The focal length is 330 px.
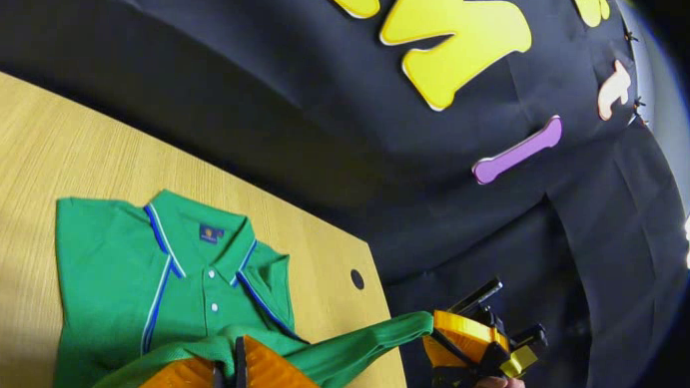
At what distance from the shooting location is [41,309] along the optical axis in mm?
148

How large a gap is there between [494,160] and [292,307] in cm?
54.8

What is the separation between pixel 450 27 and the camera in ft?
1.30

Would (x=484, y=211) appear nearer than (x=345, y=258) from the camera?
No

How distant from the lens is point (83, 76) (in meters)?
0.27

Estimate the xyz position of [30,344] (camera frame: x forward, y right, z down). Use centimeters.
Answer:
(12.3, -22.1, 13.1)

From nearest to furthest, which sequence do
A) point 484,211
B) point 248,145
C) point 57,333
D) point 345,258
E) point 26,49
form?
point 57,333 → point 26,49 → point 248,145 → point 345,258 → point 484,211

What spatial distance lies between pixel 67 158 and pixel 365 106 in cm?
40.6

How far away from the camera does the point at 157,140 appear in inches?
15.51

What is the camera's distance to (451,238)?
974 millimetres

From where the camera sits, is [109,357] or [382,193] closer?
[109,357]

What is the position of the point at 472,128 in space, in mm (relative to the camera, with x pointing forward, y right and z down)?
(592, 263, -145)

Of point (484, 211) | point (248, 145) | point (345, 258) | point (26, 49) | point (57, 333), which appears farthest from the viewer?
point (484, 211)

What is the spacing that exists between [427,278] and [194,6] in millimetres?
1080

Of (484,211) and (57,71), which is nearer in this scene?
(57,71)

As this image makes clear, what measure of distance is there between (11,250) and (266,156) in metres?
0.39

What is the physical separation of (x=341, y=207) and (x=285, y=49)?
1.335 ft

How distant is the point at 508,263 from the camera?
0.96 m

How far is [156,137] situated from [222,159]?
11.2 centimetres

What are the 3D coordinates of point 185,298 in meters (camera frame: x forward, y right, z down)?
(0.286, -0.161, 0.126)

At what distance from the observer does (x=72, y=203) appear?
0.744ft

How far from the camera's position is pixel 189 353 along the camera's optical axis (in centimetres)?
10.5

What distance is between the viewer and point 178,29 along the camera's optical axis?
0.28 m
